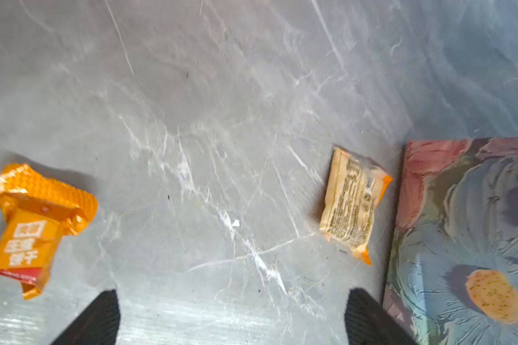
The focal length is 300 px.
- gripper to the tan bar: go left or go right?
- Right, judging by the image.
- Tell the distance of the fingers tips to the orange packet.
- I estimate 0.178 m.
